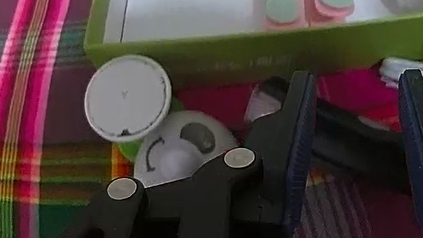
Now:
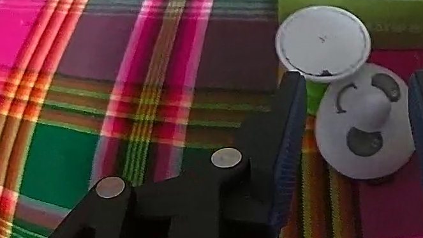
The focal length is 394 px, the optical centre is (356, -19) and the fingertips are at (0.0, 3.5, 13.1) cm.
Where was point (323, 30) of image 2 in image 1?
[125, 84]
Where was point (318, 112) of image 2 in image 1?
[134, 170]
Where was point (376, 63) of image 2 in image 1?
[192, 109]
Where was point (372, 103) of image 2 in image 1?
[172, 161]
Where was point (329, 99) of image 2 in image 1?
[141, 157]
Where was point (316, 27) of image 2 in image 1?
[118, 82]
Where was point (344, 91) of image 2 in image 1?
[153, 147]
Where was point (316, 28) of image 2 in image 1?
[118, 82]
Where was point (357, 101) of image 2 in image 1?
[161, 158]
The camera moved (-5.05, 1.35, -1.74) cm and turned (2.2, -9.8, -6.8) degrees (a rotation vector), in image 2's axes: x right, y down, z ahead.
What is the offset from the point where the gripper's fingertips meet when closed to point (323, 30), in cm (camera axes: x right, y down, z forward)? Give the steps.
Same point in image 1: (125, 84)
Lens distortion: too large to triangulate
Estimated depth ≈ 14.4 cm
Right of the camera = (x − centre x) × depth ÷ focal length = (323 − 356) × 14.4 ÷ 394 = -1.2 cm
Down from the camera = (y − centre y) × depth ÷ focal length = (30 − (-19)) × 14.4 ÷ 394 = 1.8 cm
From the fingertips = (right, down, depth) − fingertips = (-1.2, 1.8, 14.4) − (0.0, 3.5, 13.1) = (-1.2, -1.7, 1.3) cm
Between the fingers? no
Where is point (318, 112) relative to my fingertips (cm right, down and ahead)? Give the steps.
Same point in image 1: (134, 170)
Lens distortion: too large to triangulate
Estimated depth ≈ 13.6 cm
Right of the camera ≈ -1.4 cm
Down from the camera ≈ 4.7 cm
From the fingertips = (right, down, depth) − fingertips = (-1.4, 4.7, 13.6) − (0.0, 3.5, 13.1) = (-1.4, 1.2, 0.5) cm
Between the fingers? maybe
